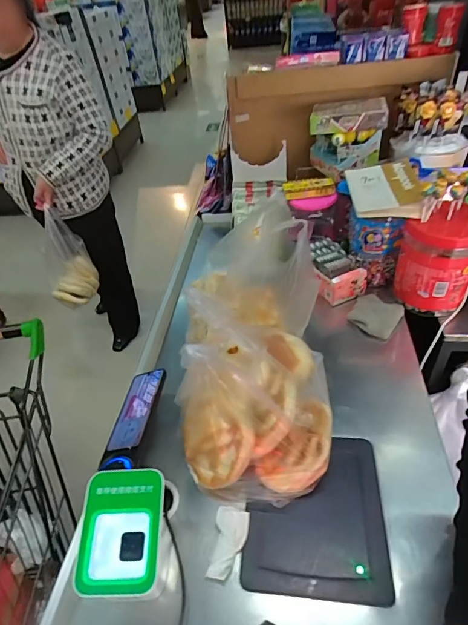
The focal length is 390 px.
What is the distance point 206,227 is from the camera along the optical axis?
4.021ft

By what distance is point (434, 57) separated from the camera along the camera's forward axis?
2.954ft

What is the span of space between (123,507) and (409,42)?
1080mm

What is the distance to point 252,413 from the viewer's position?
1.866 feet

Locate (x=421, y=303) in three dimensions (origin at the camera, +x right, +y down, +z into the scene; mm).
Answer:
(396, -19, 831)

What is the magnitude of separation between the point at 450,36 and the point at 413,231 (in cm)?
46.8

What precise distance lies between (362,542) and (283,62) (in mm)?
1048

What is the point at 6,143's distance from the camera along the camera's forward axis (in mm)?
1370

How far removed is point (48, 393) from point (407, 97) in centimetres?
237.9

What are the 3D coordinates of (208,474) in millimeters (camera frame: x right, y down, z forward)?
(-39, 248, 602)

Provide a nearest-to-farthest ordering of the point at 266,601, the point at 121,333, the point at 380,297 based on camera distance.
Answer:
the point at 266,601 < the point at 380,297 < the point at 121,333

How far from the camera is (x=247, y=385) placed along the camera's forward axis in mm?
553

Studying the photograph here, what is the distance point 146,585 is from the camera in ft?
1.552

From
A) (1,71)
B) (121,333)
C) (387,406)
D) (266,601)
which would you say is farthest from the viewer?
(121,333)

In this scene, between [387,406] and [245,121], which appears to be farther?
[245,121]

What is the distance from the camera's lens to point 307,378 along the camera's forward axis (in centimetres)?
71.2

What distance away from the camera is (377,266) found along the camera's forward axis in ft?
3.043

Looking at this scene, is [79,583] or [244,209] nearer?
[79,583]

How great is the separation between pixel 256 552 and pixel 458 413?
58.7 cm

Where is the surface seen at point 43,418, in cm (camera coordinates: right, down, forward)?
(-37.3, 20.7, 77.0)

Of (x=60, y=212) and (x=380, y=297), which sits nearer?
(x=380, y=297)

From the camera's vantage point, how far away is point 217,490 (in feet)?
1.962

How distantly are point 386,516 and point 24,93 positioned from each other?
149.7 centimetres
